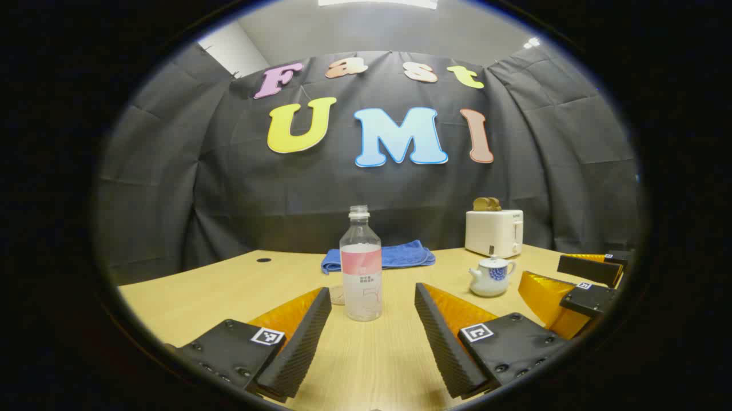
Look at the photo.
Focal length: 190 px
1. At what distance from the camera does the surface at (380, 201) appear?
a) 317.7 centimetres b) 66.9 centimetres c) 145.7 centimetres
b) 66.9 centimetres
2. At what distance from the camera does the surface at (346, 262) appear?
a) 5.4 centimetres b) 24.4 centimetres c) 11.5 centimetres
b) 24.4 centimetres
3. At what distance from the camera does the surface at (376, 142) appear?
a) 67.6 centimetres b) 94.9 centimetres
a) 67.6 centimetres
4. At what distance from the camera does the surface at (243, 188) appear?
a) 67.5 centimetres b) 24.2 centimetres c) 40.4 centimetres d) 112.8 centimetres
a) 67.5 centimetres
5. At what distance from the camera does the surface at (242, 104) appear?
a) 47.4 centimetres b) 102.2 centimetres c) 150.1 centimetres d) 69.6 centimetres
d) 69.6 centimetres
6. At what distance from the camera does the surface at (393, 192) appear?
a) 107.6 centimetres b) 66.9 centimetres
b) 66.9 centimetres
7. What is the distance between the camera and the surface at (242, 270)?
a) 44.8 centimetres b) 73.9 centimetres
a) 44.8 centimetres
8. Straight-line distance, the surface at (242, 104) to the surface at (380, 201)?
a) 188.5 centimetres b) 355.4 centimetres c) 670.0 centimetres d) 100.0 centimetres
d) 100.0 centimetres
